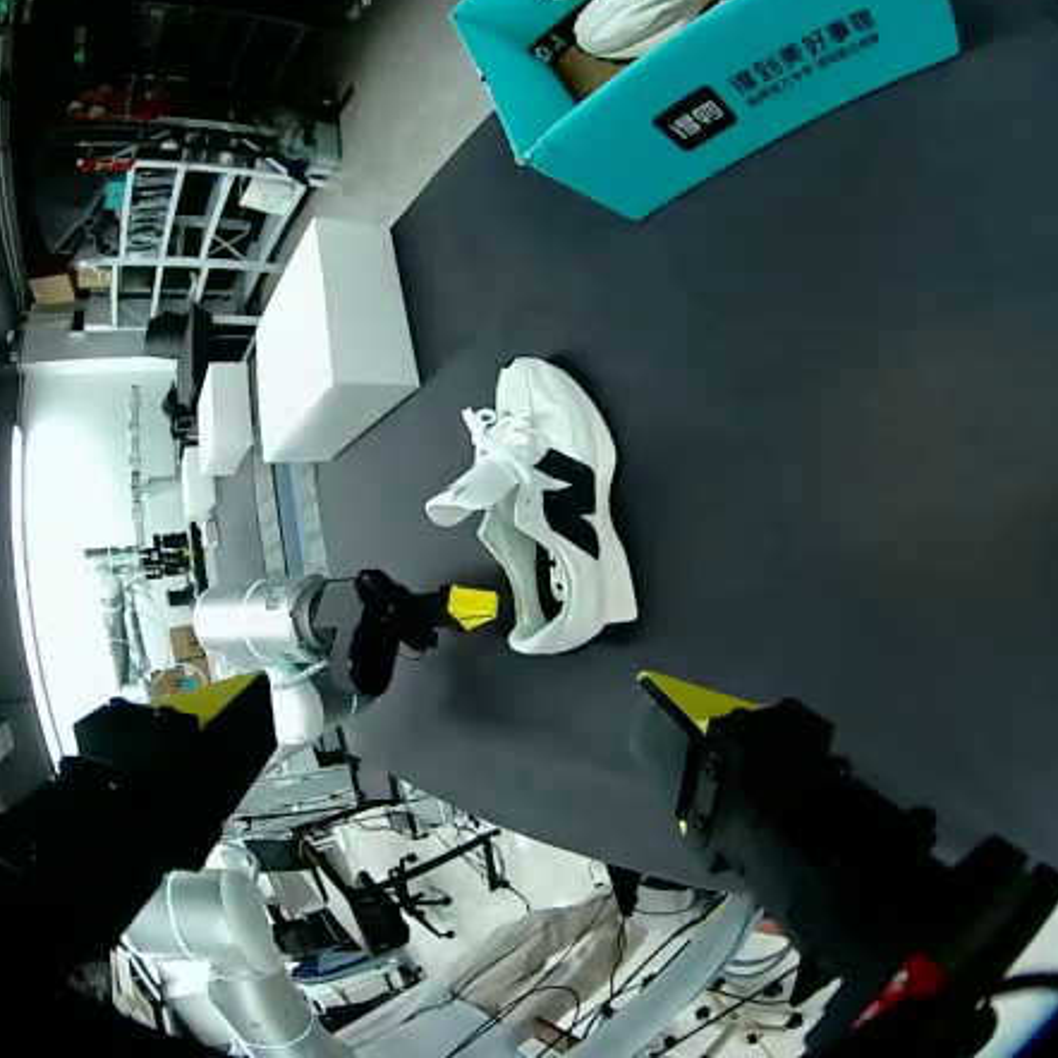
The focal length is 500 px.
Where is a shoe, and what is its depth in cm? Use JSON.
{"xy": [539, 477], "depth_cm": 44.3}
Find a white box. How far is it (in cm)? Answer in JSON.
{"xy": [336, 365], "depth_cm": 64.7}
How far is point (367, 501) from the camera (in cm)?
89.5
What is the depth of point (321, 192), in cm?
297.9
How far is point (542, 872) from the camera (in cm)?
168.1
